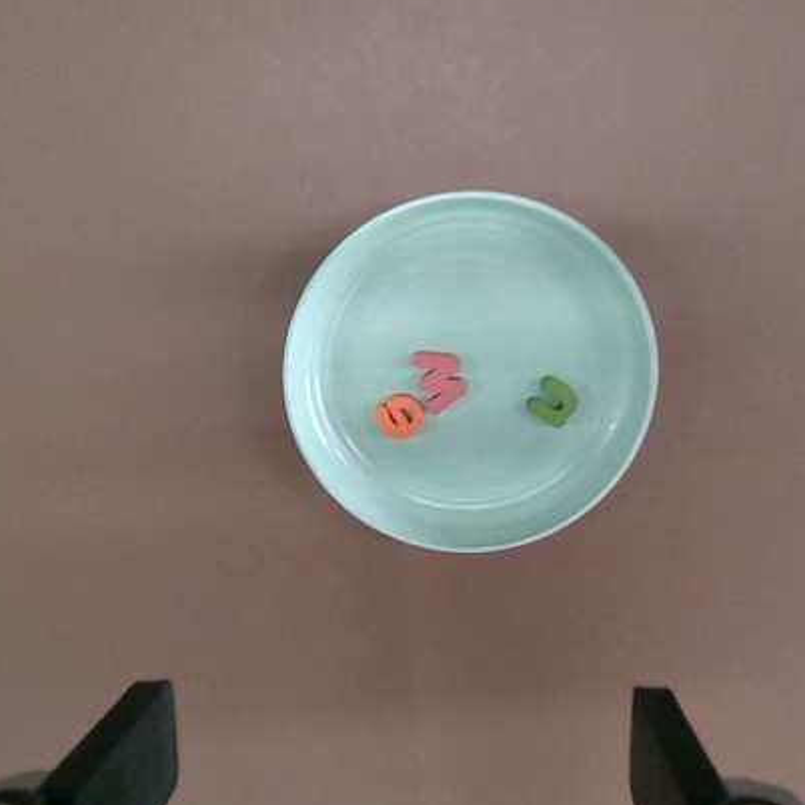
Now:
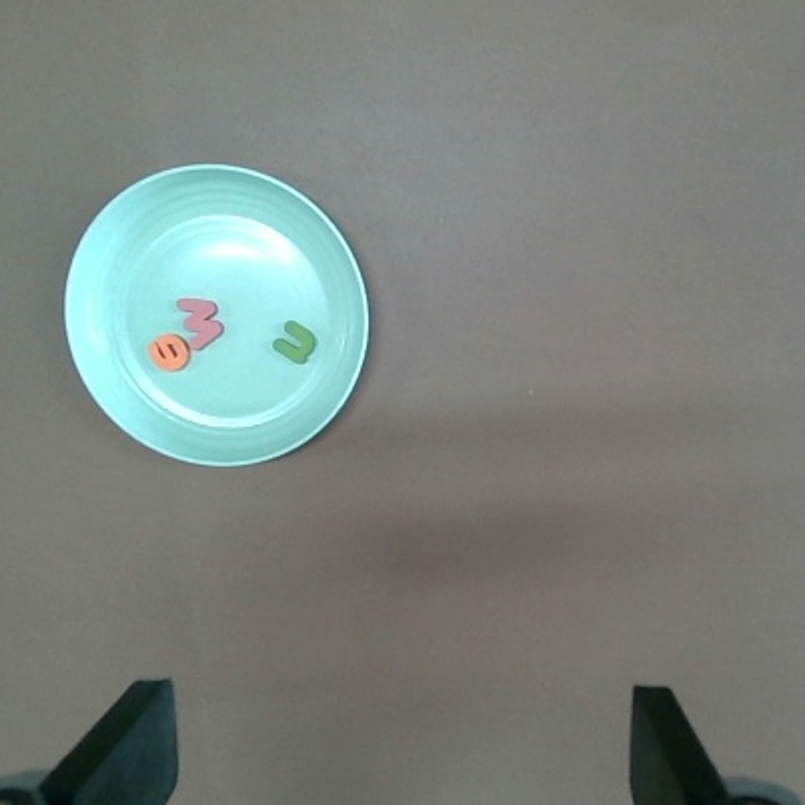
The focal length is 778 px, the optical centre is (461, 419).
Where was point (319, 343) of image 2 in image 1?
[583, 401]
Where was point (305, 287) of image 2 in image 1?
[569, 332]
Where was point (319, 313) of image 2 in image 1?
[586, 365]
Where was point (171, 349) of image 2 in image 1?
[403, 413]
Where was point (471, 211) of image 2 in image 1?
[781, 238]
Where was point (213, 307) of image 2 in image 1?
[455, 361]
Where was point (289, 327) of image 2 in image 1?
[547, 383]
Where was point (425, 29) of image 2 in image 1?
out of view
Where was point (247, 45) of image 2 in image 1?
[510, 23]
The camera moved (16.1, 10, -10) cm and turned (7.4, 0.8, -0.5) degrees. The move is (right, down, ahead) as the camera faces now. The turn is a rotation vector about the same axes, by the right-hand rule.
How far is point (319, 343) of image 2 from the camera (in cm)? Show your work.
Match in image 1: (583, 401)
Lens distortion: small
Without the rotation = (583, 401) rotated by (-7.4, -0.8, 0.5) degrees = (572, 503)
Disparity in x = 572 - 319 = 253 px
Pixels from centre = 572 - 461 = 111 px
Depth = (focal length * move right - pixels from centre * move ahead) / disparity = (778 * 16.1 - 111 * (-10)) / 253 = (12525.8 - (-1110)) / 253 = 13635.8 / 253 = 53.9 cm
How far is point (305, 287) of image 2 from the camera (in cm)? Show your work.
Match in image 1: (569, 332)
Lens distortion: small
Without the rotation = (569, 332) rotated by (-7.4, -0.8, 0.5) degrees = (558, 434)
Disparity in x = 558 - 305 = 253 px
Pixels from centre = 558 - 461 = 97 px
Depth = (focal length * move right - pixels from centre * move ahead) / disparity = (778 * 16.1 - 97 * (-10)) / 253 = (12525.8 - (-970)) / 253 = 13495.8 / 253 = 53.3 cm
